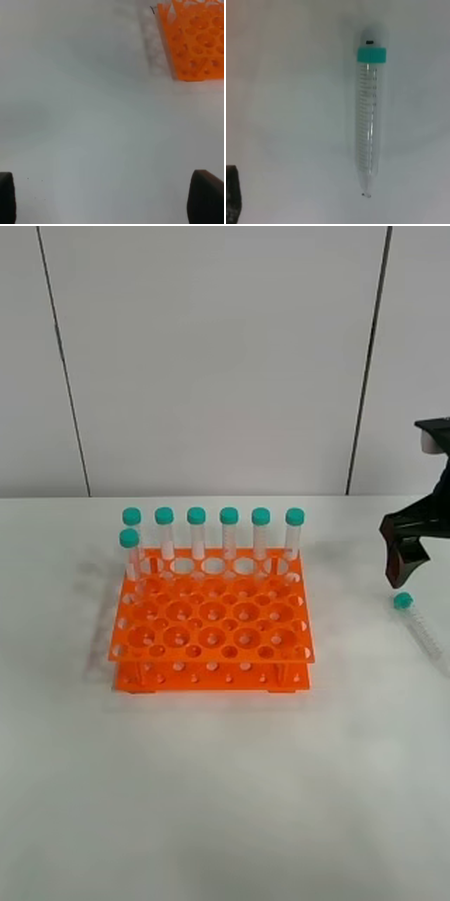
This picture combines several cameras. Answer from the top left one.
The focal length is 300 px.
fingertips → the rack near <205, 40> (cm): 36.4
